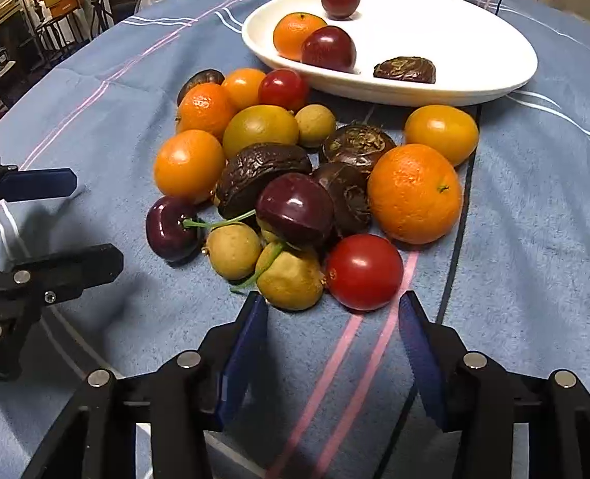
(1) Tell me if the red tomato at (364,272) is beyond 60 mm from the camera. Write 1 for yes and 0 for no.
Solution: 1
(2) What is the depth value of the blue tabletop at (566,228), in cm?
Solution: 12.6 cm
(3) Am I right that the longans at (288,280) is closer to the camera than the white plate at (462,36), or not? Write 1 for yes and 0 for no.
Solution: 1
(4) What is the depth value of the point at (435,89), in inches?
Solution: 5.8 in
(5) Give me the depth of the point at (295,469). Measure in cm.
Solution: 9.6 cm
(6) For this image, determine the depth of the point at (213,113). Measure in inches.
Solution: 6.4 in
